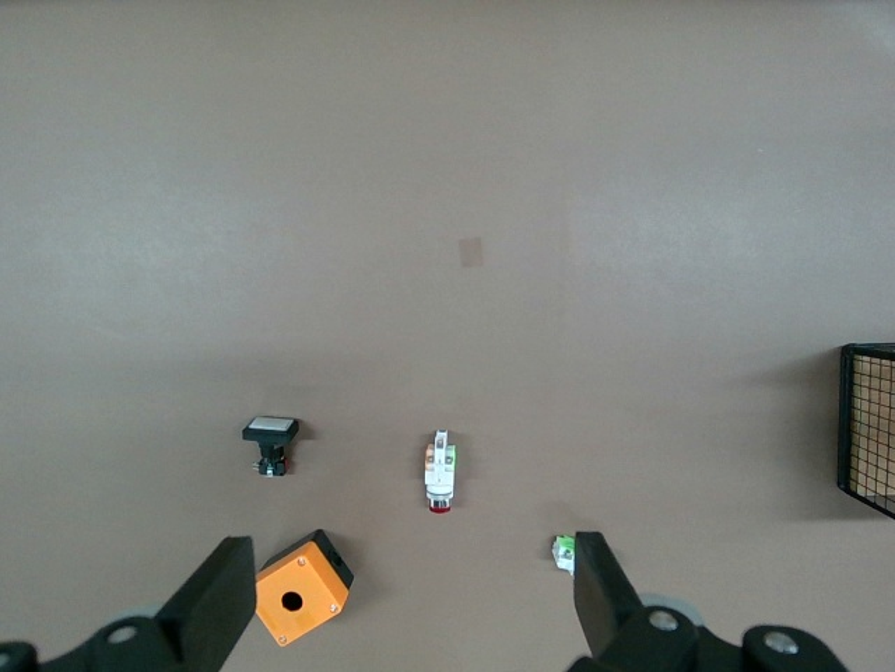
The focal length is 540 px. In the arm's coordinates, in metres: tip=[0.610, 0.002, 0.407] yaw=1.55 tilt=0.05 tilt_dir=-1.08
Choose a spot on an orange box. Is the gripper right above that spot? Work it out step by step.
Orange box: pixel (302, 584)
Spot straight below the gripper: (459, 357)
Error right in the picture ≈ -0.158 m
Error up in the picture ≈ -0.217 m
Picture right, in the arm's axes = (cos(yaw), sin(yaw)) = (cos(1.55), sin(1.55)) = (0.021, 1.000)
Picture up, in the arm's axes = (-sin(yaw), cos(yaw)) = (-1.000, 0.021)
Move = error right × picture right + error up × picture up = -0.158 × (0.021, 1.000) + (-0.217) × (-1.000, 0.021) = (0.214, -0.163) m
Goal = tip + move = (0.610, 0.002) + (0.214, -0.163) = (0.824, -0.161) m
Distance to move = √(0.214² + (-0.163)²) = 0.269 m
Lined up (within 0.02 m)? 0.269 ≥ 0.02, so no
